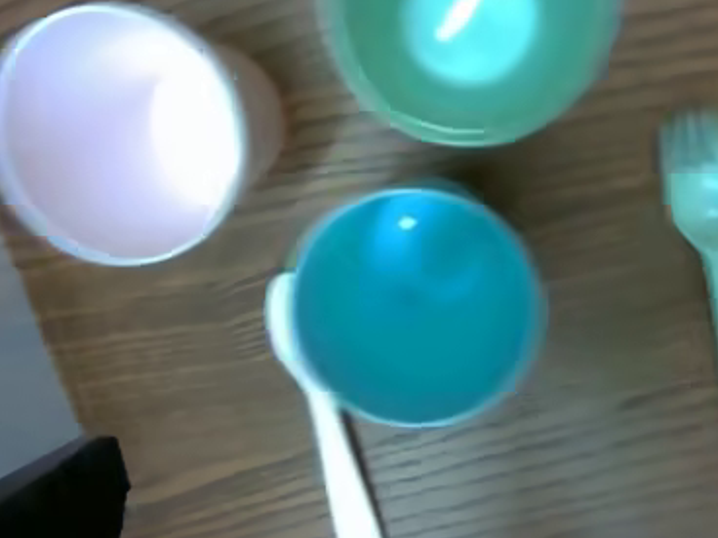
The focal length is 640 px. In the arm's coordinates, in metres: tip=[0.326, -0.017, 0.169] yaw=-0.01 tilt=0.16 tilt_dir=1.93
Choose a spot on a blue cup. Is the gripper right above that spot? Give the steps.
Blue cup: at (414, 314)
Going straight down, the gripper lands at: (438, 254)
Error right in the picture ≈ -0.007 m
Error up in the picture ≈ -0.020 m
Picture right, in the arm's axes = (cos(yaw), sin(yaw)) = (cos(-0.01), sin(-0.01)) = (1.000, -0.010)
Picture up, in the arm's axes = (-sin(yaw), cos(yaw)) = (0.010, 1.000)
Move = error right × picture right + error up × picture up = -0.007 × (1.000, -0.010) + (-0.020) × (0.010, 1.000) = (-0.007, -0.020) m
New position = tip + move = (0.326, -0.017) + (-0.007, -0.020) = (0.319, -0.037) m
Length of the move = √((-0.007)² + (-0.020)²) = 0.021 m
Lined up (within 0.02 m)? 0.021 ≥ 0.02, so no
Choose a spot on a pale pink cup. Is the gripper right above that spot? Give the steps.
Pale pink cup: at (133, 115)
Going straight down, the gripper lands at: (438, 254)
Error right in the picture ≈ -0.112 m
Error up in the picture ≈ 0.041 m
Picture right, in the arm's axes = (cos(yaw), sin(yaw)) = (cos(-0.01), sin(-0.01)) = (1.000, -0.010)
Picture up, in the arm's axes = (-sin(yaw), cos(yaw)) = (0.010, 1.000)
Move = error right × picture right + error up × picture up = -0.112 × (1.000, -0.010) + 0.041 × (0.010, 1.000) = (-0.112, 0.042) m
New position = tip + move = (0.326, -0.017) + (-0.112, 0.042) = (0.214, 0.025) m
Length of the move = √((-0.112)² + 0.042²) = 0.120 m
Lined up (within 0.02 m)? 0.120 ≥ 0.02, so no
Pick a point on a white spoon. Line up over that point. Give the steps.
White spoon: at (358, 535)
Going straight down, the gripper lands at: (438, 254)
Error right in the picture ≈ -0.038 m
Error up in the picture ≈ -0.160 m
Picture right, in the arm's axes = (cos(yaw), sin(yaw)) = (cos(-0.01), sin(-0.01)) = (1.000, -0.010)
Picture up, in the arm's axes = (-sin(yaw), cos(yaw)) = (0.010, 1.000)
Move = error right × picture right + error up × picture up = -0.038 × (1.000, -0.010) + (-0.160) × (0.010, 1.000) = (-0.040, -0.160) m
New position = tip + move = (0.326, -0.017) + (-0.040, -0.160) = (0.286, -0.177) m
Length of the move = √((-0.040)² + (-0.160)²) = 0.165 m
Lined up before moving (within 0.02 m)? 0.165 ≥ 0.02, so no
